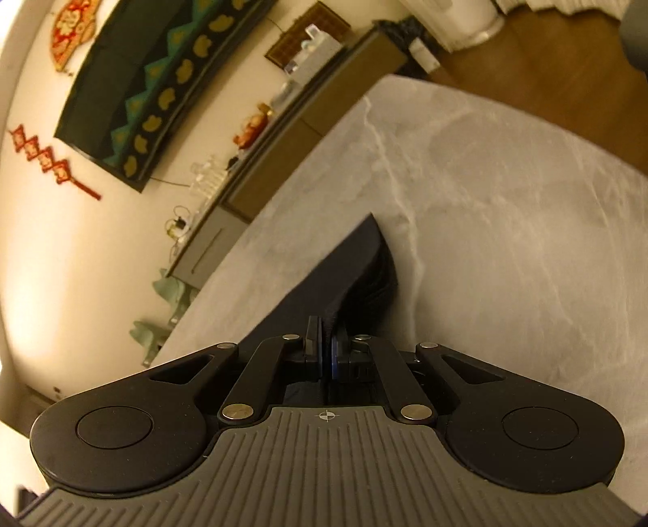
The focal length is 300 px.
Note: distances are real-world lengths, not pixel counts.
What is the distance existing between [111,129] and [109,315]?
70.75 inches

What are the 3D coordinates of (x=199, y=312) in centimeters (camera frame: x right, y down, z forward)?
(-28.6, 11.4, 60.6)

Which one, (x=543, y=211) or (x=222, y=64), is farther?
(x=222, y=64)

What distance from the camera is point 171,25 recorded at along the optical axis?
3.605 feet

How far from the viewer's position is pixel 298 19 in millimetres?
1316

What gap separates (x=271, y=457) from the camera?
0.049m

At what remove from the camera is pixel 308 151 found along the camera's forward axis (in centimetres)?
142.3

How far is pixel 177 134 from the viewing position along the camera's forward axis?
1597mm

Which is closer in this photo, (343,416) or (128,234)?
(343,416)

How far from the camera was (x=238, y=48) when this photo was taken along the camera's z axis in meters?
1.378

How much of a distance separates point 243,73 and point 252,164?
2.029ft

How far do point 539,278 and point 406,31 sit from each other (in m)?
1.768

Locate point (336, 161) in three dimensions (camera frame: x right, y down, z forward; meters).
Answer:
(0.006, -0.146, 0.434)

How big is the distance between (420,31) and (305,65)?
30.68 inches

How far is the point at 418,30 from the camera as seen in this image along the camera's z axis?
1.326m

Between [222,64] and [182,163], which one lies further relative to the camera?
[182,163]

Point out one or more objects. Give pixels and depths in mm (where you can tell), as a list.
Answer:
- dark garment [344,275]
- table [506,210]: 179 mm
- low brown sideboard [282,150]: 1405 mm
- dark wall hanging [154,81]: 1270 mm

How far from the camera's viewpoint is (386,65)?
122.4cm
